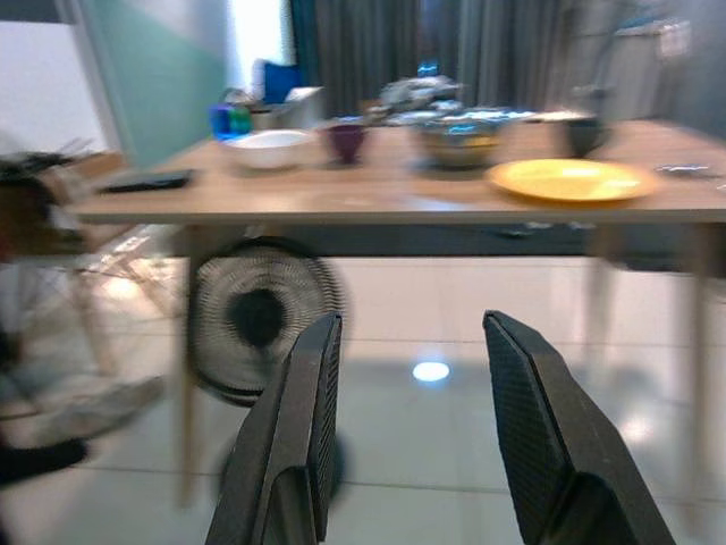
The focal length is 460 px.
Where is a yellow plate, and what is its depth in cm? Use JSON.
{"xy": [563, 173], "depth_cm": 71.6}
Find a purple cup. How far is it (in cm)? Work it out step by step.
Location: (346, 136)
Endpoints: (330, 144), (361, 144)
Apparent size = 361 - 330 = 31 px
Actual size ≈ 5.9 cm
Distance = focal length · actual size / apparent size = 460 · 5.9 / 31 = 87.5 cm
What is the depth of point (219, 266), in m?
0.817
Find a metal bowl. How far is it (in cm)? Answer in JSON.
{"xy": [457, 141], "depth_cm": 80.9}
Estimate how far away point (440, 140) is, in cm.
82.5
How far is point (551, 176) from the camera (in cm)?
71.2
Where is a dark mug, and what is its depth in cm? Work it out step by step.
Location: (588, 133)
Endpoints: (567, 139), (611, 134)
Apparent size = √((611 - 567)² + (139 - 134)²) = 44 px
Actual size ≈ 8.0 cm
Distance = focal length · actual size / apparent size = 460 · 8.0 / 44 = 83.6 cm
